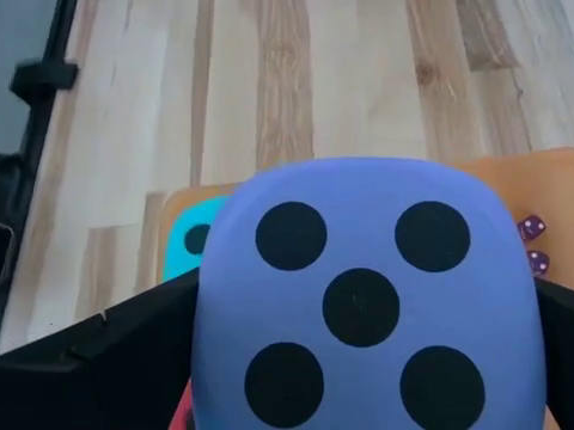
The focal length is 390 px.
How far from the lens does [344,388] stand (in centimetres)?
7.7

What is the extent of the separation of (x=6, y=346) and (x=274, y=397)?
29.9 cm

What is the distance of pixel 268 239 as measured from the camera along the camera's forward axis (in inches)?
3.45

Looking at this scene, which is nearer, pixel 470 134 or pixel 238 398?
pixel 238 398

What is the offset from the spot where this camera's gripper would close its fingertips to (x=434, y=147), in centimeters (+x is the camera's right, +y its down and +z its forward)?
(9.3, -7.1, 18.1)

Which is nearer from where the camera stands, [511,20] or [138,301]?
[138,301]

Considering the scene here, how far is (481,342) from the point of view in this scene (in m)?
0.075

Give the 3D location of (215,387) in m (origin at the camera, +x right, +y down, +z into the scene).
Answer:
(-0.015, 0.036, 0.082)

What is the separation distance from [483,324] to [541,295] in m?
0.019

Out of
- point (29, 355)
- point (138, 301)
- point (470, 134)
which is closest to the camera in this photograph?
point (29, 355)

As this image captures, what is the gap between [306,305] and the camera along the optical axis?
0.082m

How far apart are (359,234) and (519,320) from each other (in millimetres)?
38

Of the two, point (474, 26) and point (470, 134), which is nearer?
point (470, 134)

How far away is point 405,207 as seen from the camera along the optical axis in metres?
0.084

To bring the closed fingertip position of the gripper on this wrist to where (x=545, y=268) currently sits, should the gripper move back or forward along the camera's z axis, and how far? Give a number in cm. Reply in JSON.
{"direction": "forward", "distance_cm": 13.0}

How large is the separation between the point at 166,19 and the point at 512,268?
1.298ft

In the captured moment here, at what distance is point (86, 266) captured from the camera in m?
0.306

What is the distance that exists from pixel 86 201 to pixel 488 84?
1.106 feet

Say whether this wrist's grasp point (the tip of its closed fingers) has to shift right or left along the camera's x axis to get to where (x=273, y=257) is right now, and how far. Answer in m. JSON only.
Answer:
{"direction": "left", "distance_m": 0.023}

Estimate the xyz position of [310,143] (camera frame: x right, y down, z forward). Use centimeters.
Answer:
(1.9, -5.6, 30.8)

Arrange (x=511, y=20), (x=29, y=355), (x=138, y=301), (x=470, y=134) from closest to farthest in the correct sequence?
(x=29, y=355) < (x=138, y=301) < (x=470, y=134) < (x=511, y=20)

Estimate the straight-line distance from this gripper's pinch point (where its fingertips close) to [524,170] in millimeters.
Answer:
179

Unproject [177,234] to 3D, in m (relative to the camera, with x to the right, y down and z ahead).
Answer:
(-0.057, 0.010, 0.211)

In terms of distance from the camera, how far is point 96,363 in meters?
0.063

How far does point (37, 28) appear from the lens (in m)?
0.405

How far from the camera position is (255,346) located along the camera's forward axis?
8.2 cm

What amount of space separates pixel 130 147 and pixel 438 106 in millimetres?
254
